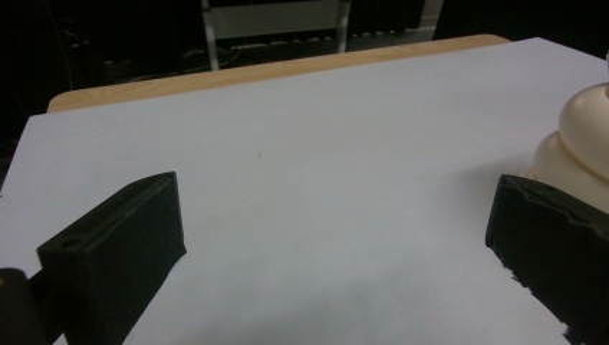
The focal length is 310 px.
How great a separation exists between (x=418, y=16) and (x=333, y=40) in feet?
2.607

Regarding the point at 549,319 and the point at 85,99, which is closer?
the point at 549,319

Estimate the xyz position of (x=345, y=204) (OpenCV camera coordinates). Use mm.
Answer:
(32, 25, 246)

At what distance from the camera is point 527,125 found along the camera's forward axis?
1.133 feet

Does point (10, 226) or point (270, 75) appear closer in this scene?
point (10, 226)

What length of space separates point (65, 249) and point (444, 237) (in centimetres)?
22.4

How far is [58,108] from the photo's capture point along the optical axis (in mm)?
372

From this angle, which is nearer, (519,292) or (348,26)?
(519,292)

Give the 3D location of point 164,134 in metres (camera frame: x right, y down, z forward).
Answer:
(-0.139, -0.039, 0.308)

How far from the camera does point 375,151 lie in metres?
0.299

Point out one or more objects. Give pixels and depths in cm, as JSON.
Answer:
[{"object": "holder", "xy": [582, 151], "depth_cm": 18.3}]

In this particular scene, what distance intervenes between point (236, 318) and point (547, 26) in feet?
4.049

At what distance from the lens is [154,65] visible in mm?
1622

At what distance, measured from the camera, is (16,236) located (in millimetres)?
213

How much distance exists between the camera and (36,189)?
0.811ft

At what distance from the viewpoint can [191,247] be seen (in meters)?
0.211

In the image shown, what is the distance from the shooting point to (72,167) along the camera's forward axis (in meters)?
0.268

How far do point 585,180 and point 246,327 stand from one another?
21.7 cm
